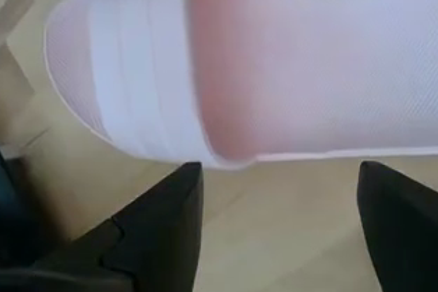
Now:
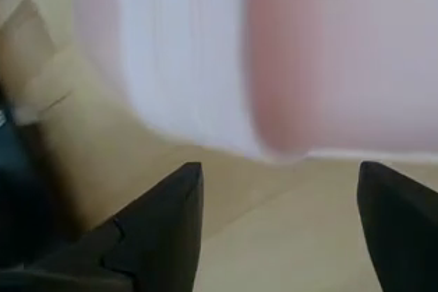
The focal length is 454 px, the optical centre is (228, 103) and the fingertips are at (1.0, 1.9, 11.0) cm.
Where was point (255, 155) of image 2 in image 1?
[213, 165]
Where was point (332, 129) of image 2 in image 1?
[272, 138]
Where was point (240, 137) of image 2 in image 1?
[199, 152]
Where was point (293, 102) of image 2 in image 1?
[238, 119]
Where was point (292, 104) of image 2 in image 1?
[237, 121]
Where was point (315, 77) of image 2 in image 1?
[255, 97]
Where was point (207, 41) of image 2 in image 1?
[164, 76]
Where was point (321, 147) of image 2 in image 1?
[265, 153]
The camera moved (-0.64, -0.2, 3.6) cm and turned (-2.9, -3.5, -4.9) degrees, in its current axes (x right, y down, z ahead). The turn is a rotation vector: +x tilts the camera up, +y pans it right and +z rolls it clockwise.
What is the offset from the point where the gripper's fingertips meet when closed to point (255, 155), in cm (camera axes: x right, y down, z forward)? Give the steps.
Match in image 1: (213, 165)
Lens distortion: small, but the parallax is too slight for a reliable depth
Estimated depth ≈ 14.6 cm
Right of the camera = (x − centre x) × depth ÷ focal length = (255 − 228) × 14.6 ÷ 454 = 0.9 cm
Down from the camera = (y − centre y) × depth ÷ focal length = (155 − 103) × 14.6 ÷ 454 = 1.7 cm
Offset = (right, down, depth) − fingertips = (0.9, 1.7, 14.6) − (1.0, 1.9, 11.0) = (-0.1, -0.2, 3.6) cm
If I closed now, would that point be between the fingertips? no
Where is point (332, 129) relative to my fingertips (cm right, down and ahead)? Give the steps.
Match in image 1: (272, 138)
Lens distortion: small
Corrected for the turn = (272, 138) rotated by (2.9, 3.5, 4.9) degrees = (298, 120)
Shift in x = 298 − 332 = -34 px
Pixels from centre = 298 − 228 = 70 px
Depth = (focal length × move right − pixels from centre × move ahead) ÷ shift = (454 × (-0.64) − 70 × 3.6) ÷ (-34) = (-290.56 − 252) ÷ (-34) = -542.56 ÷ (-34) = 16.0 cm
Right of the camera = (x − centre x) × depth ÷ focal length = (332 − 228) × 16.0 ÷ 454 = 3.7 cm
Down from the camera = (y − centre y) × depth ÷ focal length = (129 − 103) × 16.0 ÷ 454 = 0.9 cm
Offset = (right, down, depth) − fingertips = (3.7, 0.9, 16.0) − (1.0, 1.9, 11.0) = (2.7, -1.0, 5.0) cm
If I closed now, would that point be between the fingertips? no
